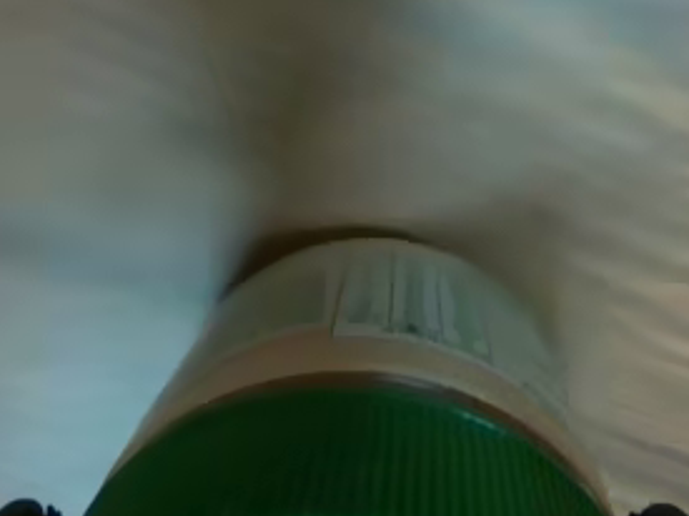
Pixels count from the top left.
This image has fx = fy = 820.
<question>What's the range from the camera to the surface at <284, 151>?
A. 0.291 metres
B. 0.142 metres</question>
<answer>B</answer>
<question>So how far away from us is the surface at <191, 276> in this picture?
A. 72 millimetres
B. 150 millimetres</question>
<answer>B</answer>
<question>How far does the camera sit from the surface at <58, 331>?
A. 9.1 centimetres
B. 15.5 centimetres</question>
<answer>B</answer>
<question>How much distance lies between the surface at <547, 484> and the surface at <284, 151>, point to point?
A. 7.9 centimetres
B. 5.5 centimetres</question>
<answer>A</answer>
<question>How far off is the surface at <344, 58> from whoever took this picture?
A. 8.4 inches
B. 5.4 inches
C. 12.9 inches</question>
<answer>B</answer>
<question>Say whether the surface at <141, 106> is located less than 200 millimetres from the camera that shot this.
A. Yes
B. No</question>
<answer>A</answer>
